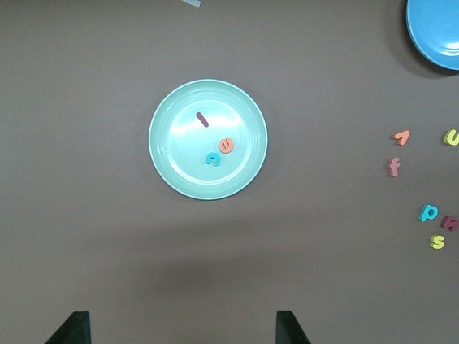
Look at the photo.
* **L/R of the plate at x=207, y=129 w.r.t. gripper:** right
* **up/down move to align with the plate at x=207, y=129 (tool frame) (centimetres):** up 15
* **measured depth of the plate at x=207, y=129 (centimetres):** 54
